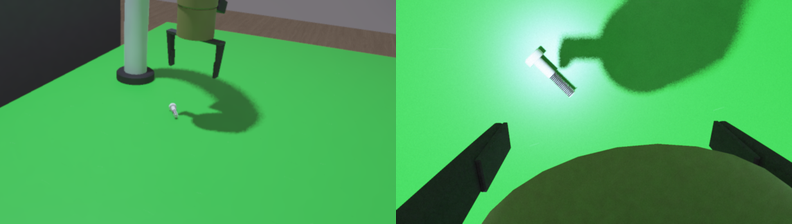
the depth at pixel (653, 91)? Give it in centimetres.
Around 21.6 cm.
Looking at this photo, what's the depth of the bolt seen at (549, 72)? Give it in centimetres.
I'd say 19.8 cm.
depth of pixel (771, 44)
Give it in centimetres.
Approximately 20.3 cm.
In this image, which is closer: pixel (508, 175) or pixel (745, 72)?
I'd say pixel (745, 72).
